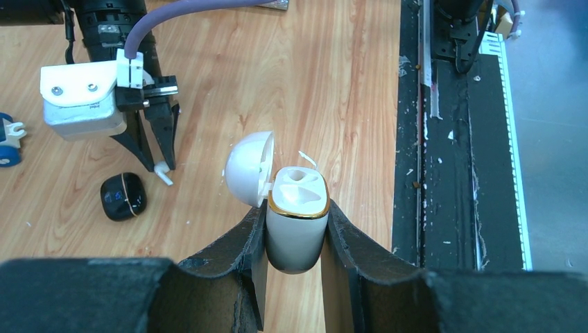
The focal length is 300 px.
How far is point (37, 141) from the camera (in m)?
0.365
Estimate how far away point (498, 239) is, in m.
0.355
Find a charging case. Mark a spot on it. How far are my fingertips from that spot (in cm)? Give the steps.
Where the fingertips would meet: pixel (296, 204), depth: about 14.9 cm
Charging case: pixel (295, 191), depth: about 10.8 cm
Ahead = object depth - fingertip depth = 10.8 - 14.9 = -4.1 cm
Right of the fingertips: about 0.0 cm
Down from the fingertips: about -1.0 cm
Distance = sqrt(ahead^2 + right^2 + down^2) = sqrt((-4.1)^2 + 0.0^2 + (-1.0)^2) = 4.2 cm
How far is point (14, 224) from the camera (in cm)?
33.0
